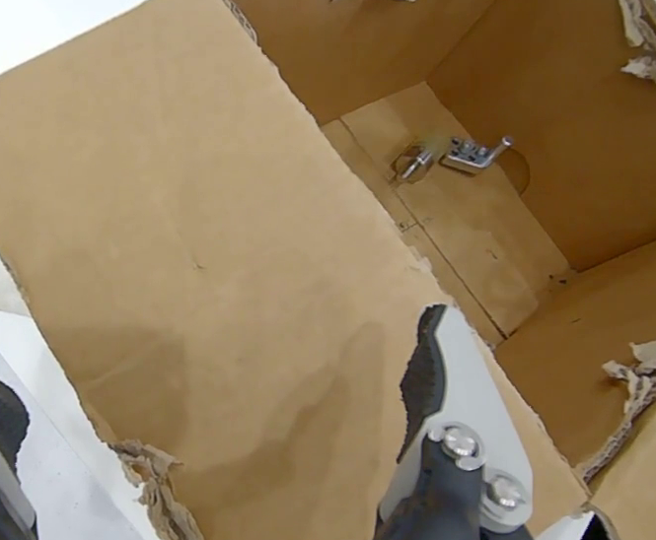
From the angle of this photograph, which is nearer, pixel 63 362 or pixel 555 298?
pixel 63 362

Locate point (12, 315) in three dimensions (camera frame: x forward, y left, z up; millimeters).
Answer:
(238, 180, -26)

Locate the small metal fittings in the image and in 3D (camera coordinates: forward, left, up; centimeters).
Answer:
(452, 159), at (43.0, -9.9, 9.1)

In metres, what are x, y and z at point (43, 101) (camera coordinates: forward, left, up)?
(0.148, 0.097, 0.060)

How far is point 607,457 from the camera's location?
0.189 metres

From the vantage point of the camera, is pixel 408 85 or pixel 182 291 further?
pixel 408 85

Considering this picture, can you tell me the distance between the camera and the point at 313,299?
0.156 metres

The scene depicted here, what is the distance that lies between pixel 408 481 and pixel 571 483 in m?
0.101

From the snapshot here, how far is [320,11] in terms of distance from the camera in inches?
9.84

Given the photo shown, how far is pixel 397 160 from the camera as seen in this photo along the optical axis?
416mm

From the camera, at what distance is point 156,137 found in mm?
156

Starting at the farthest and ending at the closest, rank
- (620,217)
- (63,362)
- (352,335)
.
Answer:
(620,217) → (352,335) → (63,362)

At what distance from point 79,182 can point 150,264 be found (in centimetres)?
3.8

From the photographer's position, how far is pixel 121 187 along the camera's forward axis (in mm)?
147

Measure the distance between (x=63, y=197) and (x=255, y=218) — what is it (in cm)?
6.4

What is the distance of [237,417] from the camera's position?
138 millimetres

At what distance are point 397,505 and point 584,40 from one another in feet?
1.288

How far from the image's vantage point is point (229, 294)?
0.486 feet
